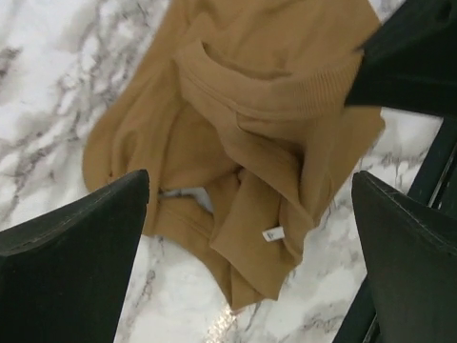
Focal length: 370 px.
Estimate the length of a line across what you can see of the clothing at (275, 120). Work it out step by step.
Real size ≈ 22.7 cm
Edge pixels: (151, 44), (352, 167)
Size in the image = sqrt((352 - 151)^2 + (167 - 44)^2) = 236 px
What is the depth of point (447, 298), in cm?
7.3
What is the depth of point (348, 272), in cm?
35.5
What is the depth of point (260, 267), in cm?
31.2
